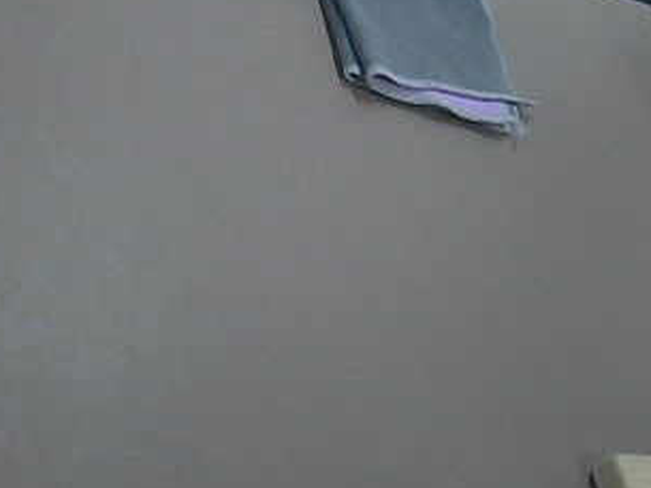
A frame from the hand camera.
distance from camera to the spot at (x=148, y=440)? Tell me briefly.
Approximately 0.349 meters.
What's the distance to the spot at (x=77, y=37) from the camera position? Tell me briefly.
0.472 meters or so.
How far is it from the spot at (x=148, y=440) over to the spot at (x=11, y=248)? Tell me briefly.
Best guess: 0.093 meters.
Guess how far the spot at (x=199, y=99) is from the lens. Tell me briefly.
About 0.486 meters from the camera.
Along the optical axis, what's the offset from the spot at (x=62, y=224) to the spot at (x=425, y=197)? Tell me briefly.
Approximately 0.133 meters.
